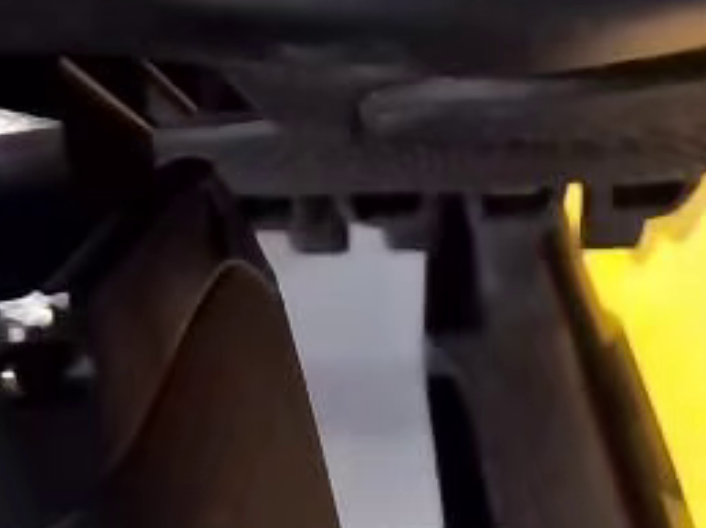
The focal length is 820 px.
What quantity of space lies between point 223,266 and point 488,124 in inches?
0.90

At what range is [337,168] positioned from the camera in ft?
0.229

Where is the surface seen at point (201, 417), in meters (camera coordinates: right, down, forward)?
(-0.011, 0.011, 0.060)

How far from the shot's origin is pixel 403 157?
6.6cm

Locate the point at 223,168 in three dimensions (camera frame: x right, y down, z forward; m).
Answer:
(-0.011, -0.008, 0.070)

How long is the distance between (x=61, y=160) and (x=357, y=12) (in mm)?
24

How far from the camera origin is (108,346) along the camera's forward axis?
53 millimetres

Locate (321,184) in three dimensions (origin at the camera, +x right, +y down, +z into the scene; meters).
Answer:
(-0.003, -0.007, 0.074)

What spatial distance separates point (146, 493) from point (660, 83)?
0.043 metres

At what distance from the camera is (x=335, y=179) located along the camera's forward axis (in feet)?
0.236

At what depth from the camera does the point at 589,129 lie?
0.060m

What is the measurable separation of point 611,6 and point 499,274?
0.067 m

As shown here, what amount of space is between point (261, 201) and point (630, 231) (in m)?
0.036

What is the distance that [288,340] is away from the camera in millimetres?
75

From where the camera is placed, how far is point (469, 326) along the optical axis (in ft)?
0.357

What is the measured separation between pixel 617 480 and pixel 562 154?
5.1 cm

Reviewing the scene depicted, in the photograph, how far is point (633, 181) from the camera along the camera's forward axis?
0.071 metres

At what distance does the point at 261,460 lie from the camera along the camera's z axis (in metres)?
0.066
